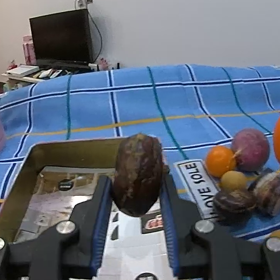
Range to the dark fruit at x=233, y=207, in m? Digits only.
0.188
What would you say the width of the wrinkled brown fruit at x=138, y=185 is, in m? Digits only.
0.022
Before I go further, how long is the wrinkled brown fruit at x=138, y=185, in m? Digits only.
0.039
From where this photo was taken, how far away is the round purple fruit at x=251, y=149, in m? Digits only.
0.243
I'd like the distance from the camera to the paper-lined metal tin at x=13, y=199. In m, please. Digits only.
0.193
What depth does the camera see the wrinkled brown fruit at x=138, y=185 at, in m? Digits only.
0.098
